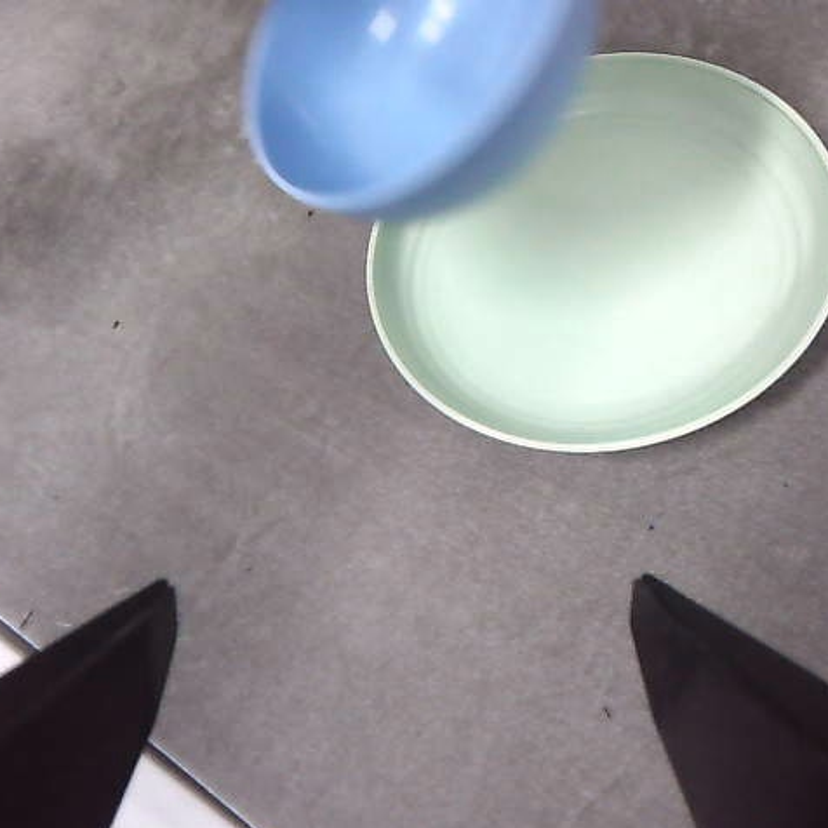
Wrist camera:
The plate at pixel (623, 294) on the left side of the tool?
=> no
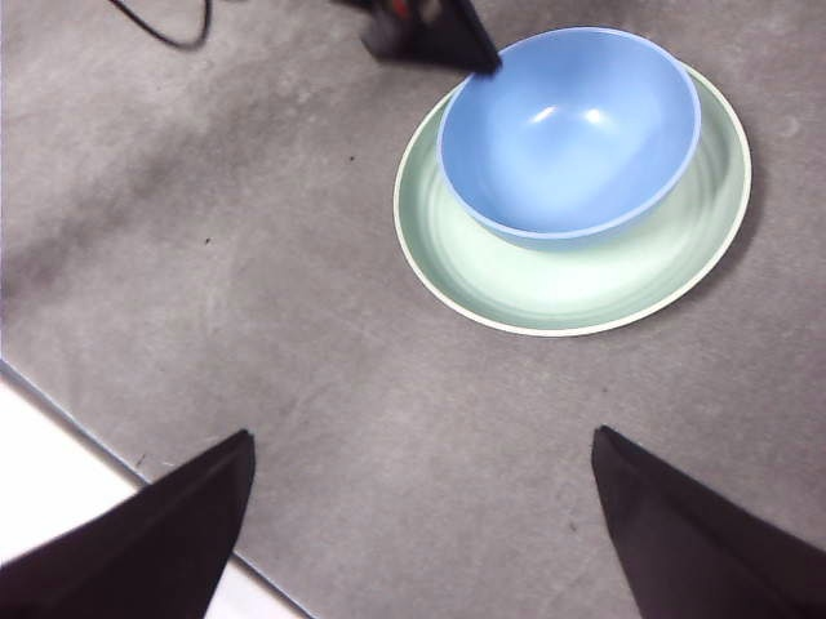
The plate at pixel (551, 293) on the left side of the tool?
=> no
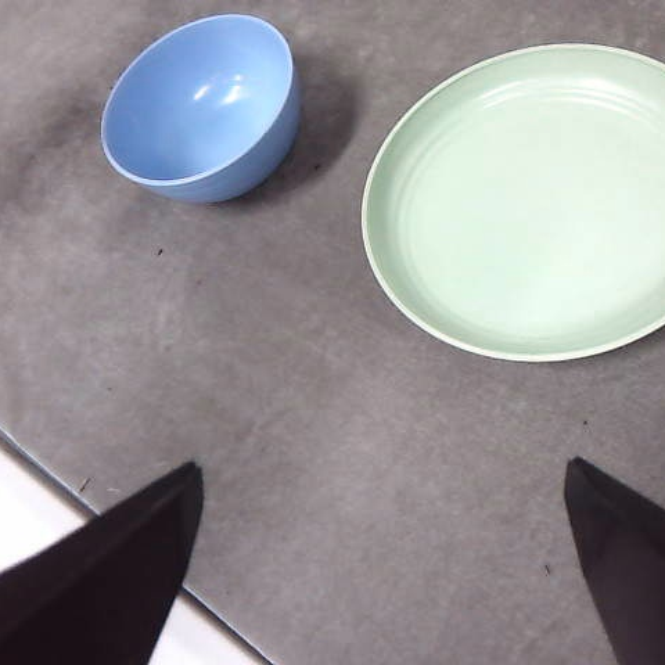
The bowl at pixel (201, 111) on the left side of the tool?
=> yes
